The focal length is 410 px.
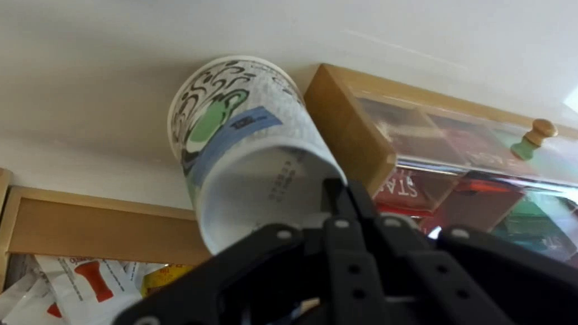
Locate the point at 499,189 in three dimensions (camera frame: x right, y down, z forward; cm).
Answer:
(12.5, 1.6, 25.2)

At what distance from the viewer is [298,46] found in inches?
10.04

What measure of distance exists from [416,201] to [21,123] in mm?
237

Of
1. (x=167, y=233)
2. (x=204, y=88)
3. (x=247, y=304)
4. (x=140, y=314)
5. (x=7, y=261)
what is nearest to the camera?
(x=140, y=314)

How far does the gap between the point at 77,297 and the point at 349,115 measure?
0.653ft

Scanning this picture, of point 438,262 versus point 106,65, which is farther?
point 106,65

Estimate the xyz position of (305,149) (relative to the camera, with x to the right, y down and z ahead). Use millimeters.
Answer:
(6, -5, 162)

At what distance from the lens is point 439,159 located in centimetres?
22.4

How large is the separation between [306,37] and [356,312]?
201 mm

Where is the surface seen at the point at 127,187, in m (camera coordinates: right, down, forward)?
(-0.115, 0.018, 0.287)

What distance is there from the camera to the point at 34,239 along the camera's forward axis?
0.786 feet

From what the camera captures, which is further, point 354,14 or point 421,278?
point 354,14

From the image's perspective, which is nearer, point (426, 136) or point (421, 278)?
point (421, 278)

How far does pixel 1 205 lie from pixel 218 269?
0.200 m

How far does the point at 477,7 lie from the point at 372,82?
3.19 inches

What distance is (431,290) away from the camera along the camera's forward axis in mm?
92

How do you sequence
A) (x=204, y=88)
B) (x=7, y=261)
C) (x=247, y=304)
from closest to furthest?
(x=247, y=304) < (x=204, y=88) < (x=7, y=261)

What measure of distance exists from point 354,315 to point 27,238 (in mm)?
232

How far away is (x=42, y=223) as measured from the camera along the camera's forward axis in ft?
0.819

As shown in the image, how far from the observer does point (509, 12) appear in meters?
0.283

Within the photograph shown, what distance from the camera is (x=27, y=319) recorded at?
0.232 meters

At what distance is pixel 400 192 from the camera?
237 mm

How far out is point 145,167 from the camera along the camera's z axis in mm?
281
